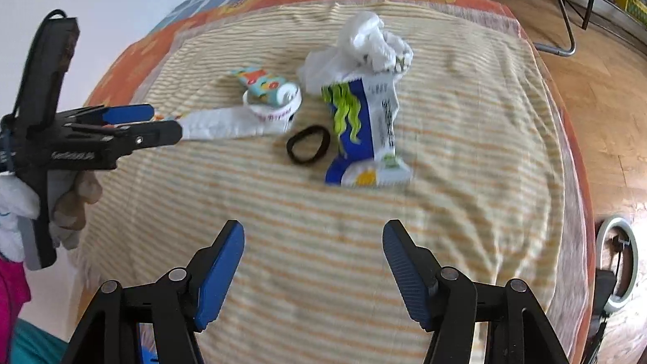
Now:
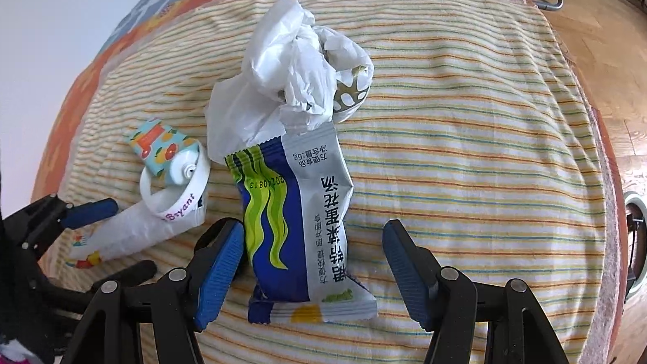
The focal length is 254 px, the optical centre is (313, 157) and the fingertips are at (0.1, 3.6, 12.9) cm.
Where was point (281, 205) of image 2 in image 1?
[357, 113]
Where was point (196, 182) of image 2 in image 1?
[293, 103]
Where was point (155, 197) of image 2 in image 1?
[253, 107]
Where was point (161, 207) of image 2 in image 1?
[262, 111]
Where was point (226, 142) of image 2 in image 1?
[322, 81]
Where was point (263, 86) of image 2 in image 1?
[356, 51]
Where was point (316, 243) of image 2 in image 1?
[379, 130]
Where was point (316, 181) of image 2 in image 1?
[379, 102]
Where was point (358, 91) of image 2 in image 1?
[404, 64]
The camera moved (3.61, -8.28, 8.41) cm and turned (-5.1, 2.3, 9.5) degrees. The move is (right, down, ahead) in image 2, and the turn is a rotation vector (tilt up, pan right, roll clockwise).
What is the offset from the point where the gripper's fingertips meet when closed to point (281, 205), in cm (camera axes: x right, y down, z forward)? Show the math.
In image 1: (357, 113)
Lens distortion: small
Without the rotation = (357, 113) rotated by (5.1, -2.3, -9.5) degrees = (338, 84)
Parallax in y = 84 - 205 = -121 px
Pixels from centre = 84 - 157 = -73 px
Depth = (focal length * move down - pixels from centre * move ahead) / parallax = (254 * (-8.28) - (-73) * 8.41) / (-121) = (-2103.12 - (-613.93)) / (-121) = -1489.19 / (-121) = 12.3 cm
Right of the camera = (x - centre x) * depth / focal length = (281 - 313) * 12.3 / 254 = -1.5 cm
Down from the camera = (y - centre y) * depth / focal length = (205 - 157) * 12.3 / 254 = 2.3 cm
Offset = (right, down, depth) - fingertips = (-1.5, 2.3, 12.3) - (0.1, 3.6, 12.9) = (-1.6, -1.3, -0.6) cm
If I closed now, would that point be between the fingertips? maybe
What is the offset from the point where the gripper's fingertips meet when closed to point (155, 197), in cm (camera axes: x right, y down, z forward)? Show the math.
In image 1: (253, 107)
Lens distortion: too large to triangulate
Depth by eye: about 13.7 cm
Right of the camera: about -10.0 cm
Down from the camera: about 2.5 cm
Offset = (right, down, depth) - fingertips = (-10.0, 2.5, 13.7) - (0.1, 3.6, 12.9) = (-10.1, -1.1, 0.8) cm
If I closed now, would that point be between the fingertips? no
